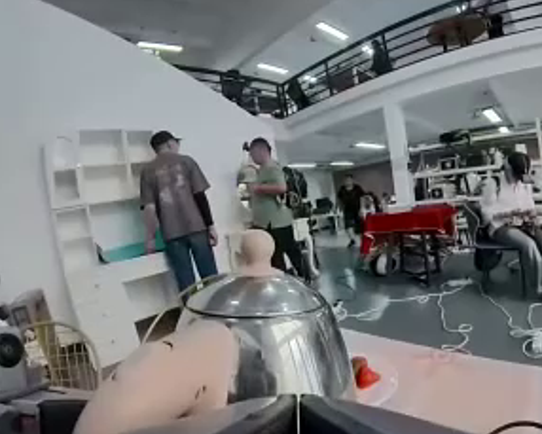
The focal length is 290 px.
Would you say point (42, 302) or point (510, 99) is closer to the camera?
point (42, 302)

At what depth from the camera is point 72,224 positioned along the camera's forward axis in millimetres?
2197

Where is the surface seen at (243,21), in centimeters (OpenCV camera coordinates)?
(-70.2, -462.3, 625.0)

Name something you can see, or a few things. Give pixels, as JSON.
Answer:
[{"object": "kettle", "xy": [266, 315]}]

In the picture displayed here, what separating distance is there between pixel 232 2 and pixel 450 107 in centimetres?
503.2

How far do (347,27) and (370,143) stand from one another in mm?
3030

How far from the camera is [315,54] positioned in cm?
743.6

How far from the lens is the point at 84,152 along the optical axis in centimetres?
231.4

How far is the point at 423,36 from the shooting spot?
12.929 feet

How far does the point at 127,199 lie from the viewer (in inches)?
99.14

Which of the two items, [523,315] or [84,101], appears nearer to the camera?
[523,315]

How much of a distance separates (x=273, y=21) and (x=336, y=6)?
1.40 m

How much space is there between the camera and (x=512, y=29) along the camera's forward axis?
3055mm

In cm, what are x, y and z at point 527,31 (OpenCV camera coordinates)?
(312.6, -248.3, 253.2)

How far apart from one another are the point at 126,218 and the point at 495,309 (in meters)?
3.21

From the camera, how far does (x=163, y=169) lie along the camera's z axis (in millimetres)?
2323

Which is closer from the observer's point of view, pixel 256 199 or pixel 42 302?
pixel 42 302

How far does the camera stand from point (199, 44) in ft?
22.66
